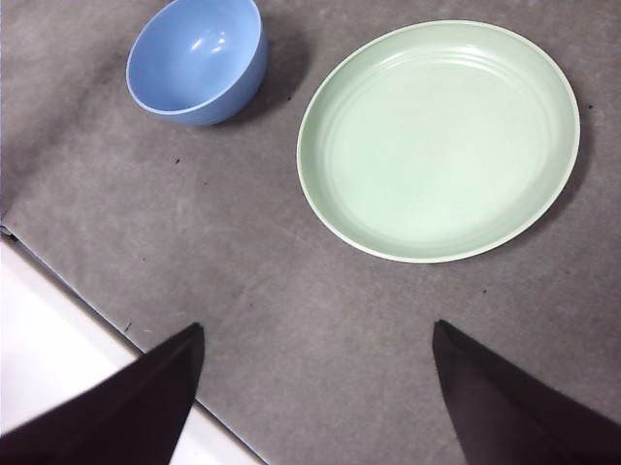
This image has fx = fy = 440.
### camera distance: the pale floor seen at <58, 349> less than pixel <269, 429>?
Nope

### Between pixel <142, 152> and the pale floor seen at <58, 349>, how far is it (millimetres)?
198

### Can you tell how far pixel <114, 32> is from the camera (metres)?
0.520

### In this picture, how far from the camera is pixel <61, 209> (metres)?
0.447

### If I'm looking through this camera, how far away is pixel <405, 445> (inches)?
11.1

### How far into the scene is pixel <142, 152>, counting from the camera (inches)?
17.3

